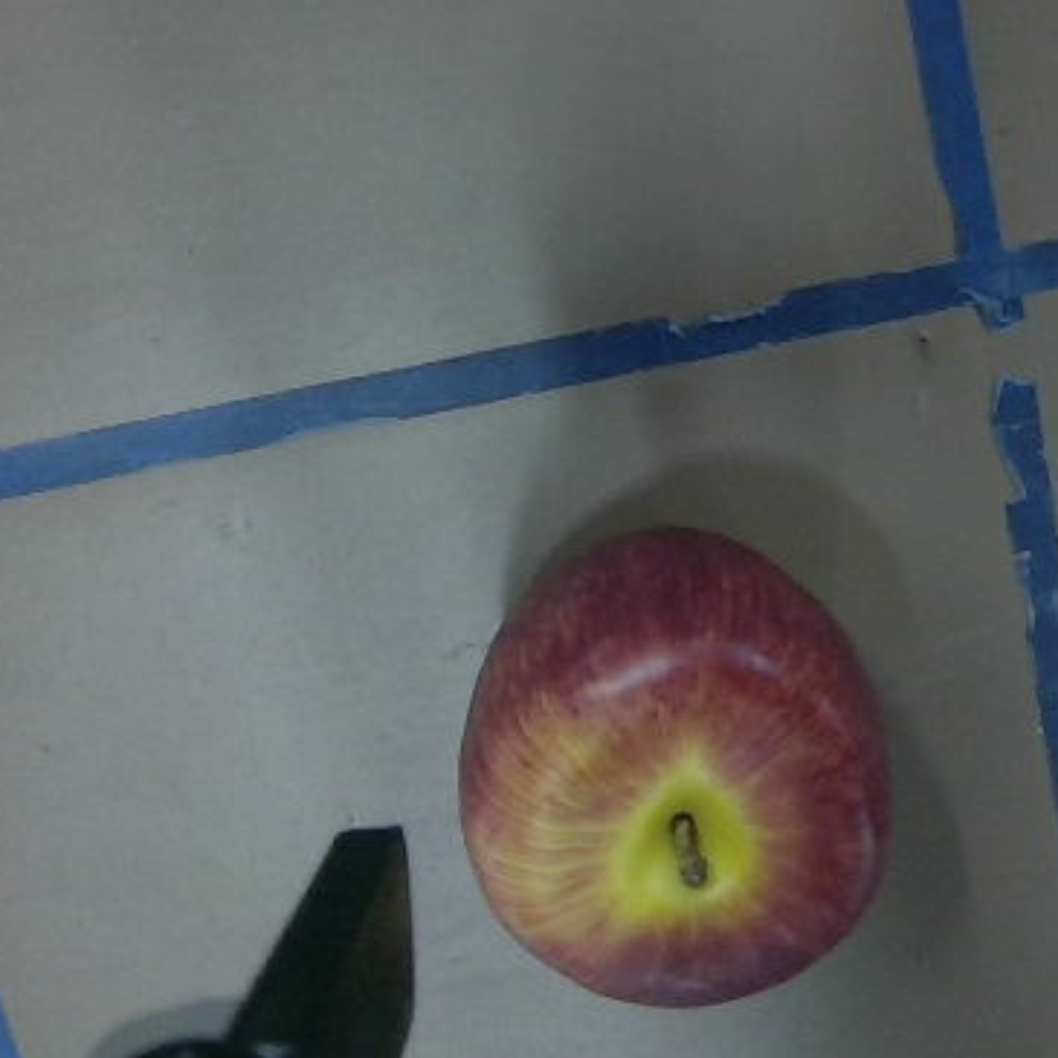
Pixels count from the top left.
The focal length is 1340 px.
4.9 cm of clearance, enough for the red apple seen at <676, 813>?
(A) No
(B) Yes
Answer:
(A)
